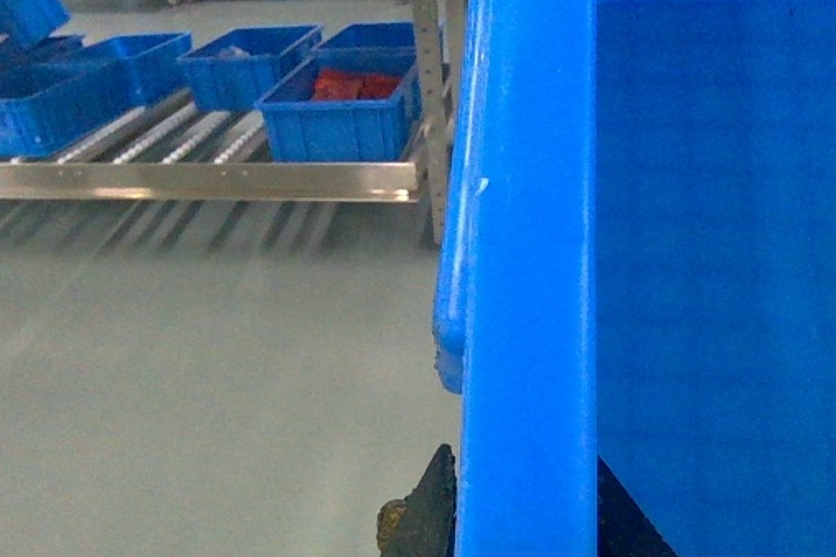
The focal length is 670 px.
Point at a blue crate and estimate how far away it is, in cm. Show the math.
Position in the image: (309, 131)
Edge pixels: (259, 107), (419, 107)
Apparent span = 419 − 259 = 160 px
Physical span ≈ 38.4 cm
Depth = focal length × physical span / apparent span = 670 × 38.4 / 160 = 160.8 cm
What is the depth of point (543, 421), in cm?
7.3
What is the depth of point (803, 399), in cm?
22.5
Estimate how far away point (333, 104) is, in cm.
149.7
